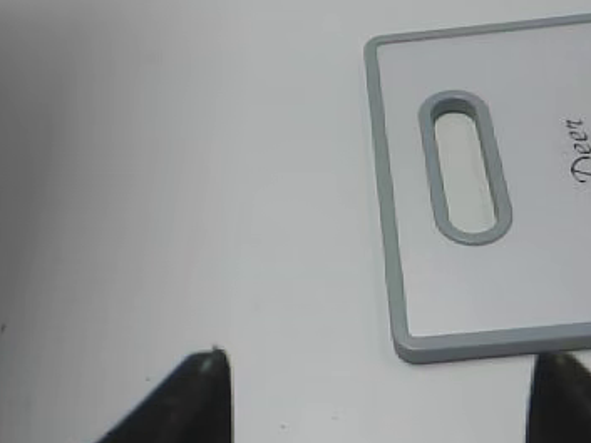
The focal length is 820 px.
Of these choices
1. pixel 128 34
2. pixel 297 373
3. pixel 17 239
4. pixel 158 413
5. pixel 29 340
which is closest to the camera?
pixel 158 413

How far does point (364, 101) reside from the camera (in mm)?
483

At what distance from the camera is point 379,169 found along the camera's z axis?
0.444 metres

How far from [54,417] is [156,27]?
0.898 feet

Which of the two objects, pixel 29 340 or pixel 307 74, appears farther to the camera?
pixel 307 74

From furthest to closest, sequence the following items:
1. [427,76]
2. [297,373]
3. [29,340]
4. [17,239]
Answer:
[427,76]
[17,239]
[29,340]
[297,373]

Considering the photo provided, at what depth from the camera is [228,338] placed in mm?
396

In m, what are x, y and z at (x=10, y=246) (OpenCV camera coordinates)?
(-0.149, 0.013, 0.450)

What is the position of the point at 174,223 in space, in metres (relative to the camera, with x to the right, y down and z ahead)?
(-0.064, 0.001, 0.444)

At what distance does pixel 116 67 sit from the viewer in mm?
530

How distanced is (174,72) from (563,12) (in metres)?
0.248

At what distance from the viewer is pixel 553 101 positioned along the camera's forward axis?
45.6 centimetres

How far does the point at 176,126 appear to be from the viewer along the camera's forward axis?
491 mm

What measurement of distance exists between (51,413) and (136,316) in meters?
0.057

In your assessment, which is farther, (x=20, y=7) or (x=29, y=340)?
(x=20, y=7)

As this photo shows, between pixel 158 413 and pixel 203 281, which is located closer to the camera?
pixel 158 413

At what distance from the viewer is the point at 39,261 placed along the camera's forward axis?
44.1cm

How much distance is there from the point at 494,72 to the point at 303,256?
0.166m

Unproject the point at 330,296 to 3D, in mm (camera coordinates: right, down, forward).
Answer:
(17, 37, 402)

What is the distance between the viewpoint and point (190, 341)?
39.8cm

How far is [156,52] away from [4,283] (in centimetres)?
18.1

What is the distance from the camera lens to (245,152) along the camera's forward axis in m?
0.470

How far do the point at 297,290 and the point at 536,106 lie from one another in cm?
17.5
